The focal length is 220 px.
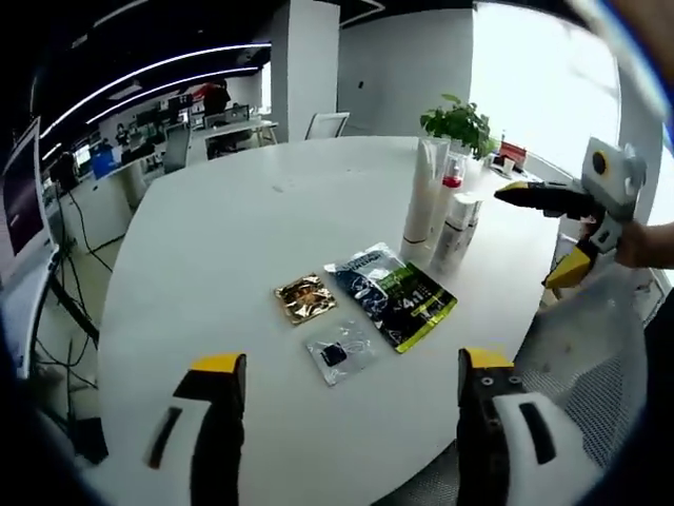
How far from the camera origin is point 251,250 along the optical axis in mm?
352

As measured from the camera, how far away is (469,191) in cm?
63.1

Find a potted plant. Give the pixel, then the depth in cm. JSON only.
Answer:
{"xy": [458, 121], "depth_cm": 78.0}

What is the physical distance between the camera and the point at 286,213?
1.474ft

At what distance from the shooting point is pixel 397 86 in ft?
7.612

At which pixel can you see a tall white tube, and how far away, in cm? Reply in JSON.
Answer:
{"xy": [423, 195], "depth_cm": 27.8}

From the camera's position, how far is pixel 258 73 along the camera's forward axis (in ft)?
14.912

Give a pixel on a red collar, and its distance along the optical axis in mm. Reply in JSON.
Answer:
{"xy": [450, 179], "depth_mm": 290}

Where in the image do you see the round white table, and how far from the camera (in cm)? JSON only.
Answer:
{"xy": [232, 242], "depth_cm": 36.5}

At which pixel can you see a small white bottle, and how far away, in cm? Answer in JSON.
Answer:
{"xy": [458, 227], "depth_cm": 26.8}

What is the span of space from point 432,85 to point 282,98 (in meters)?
1.881

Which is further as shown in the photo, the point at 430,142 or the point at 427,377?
the point at 430,142

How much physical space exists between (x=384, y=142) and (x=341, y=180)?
0.694 meters

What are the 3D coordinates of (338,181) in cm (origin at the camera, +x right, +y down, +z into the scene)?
(-0.8, -19.3, 59.0)

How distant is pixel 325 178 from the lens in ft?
1.995

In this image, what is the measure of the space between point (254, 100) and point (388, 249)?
6.893 meters

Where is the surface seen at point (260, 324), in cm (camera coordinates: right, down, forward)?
(-9.7, 8.6, 24.5)

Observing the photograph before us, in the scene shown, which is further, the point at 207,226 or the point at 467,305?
the point at 207,226

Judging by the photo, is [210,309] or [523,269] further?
[523,269]

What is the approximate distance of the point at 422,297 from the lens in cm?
27.9

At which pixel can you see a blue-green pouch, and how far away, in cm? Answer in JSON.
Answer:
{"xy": [395, 295], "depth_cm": 28.1}

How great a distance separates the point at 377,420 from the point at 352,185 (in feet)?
1.754

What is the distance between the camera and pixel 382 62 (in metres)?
2.262
